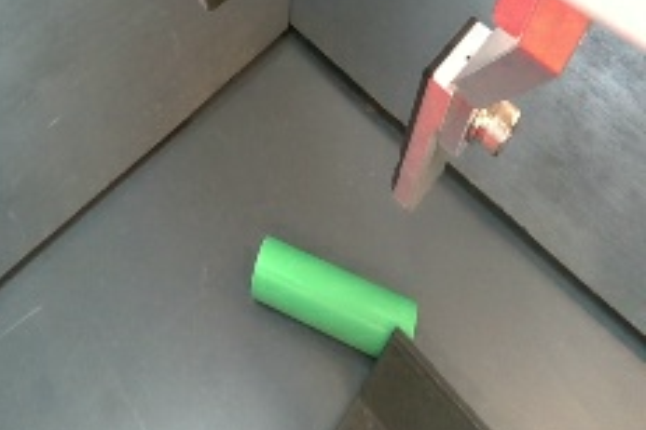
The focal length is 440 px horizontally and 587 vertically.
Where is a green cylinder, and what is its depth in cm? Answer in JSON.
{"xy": [320, 294], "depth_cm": 26.6}
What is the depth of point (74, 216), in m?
0.325
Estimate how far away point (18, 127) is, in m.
0.296
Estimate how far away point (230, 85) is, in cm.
38.5
